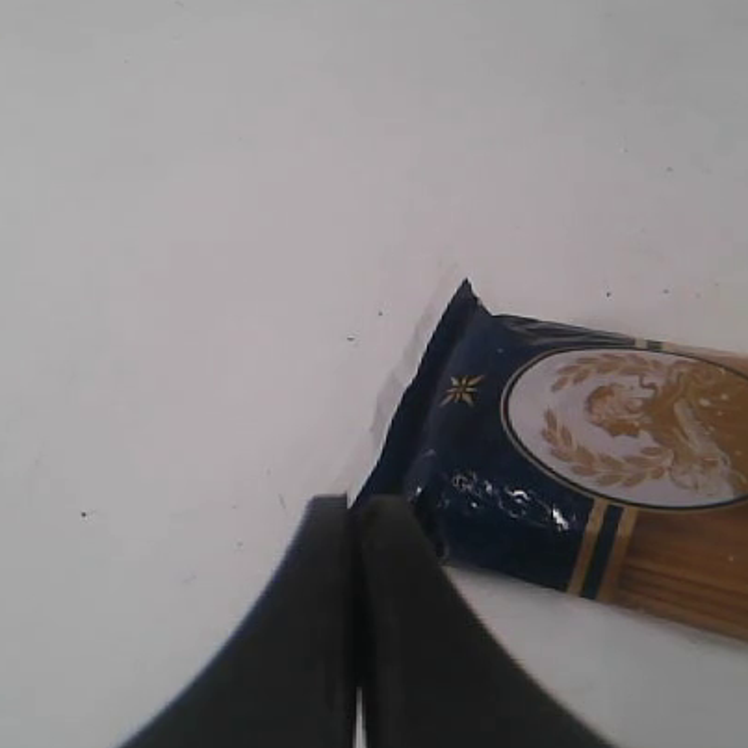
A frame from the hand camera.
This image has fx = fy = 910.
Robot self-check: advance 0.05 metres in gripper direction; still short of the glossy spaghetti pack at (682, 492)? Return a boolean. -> True
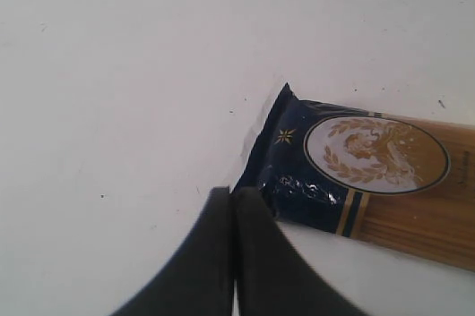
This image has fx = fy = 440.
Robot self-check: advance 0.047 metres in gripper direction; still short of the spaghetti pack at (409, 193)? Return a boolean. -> True
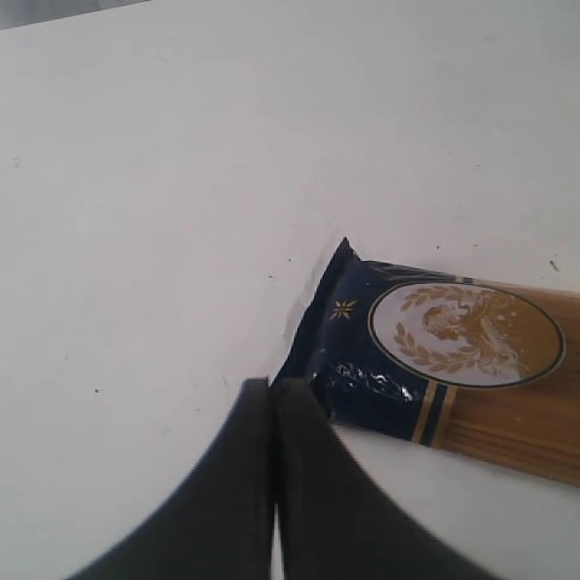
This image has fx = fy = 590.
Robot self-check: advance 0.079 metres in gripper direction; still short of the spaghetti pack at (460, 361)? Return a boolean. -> True
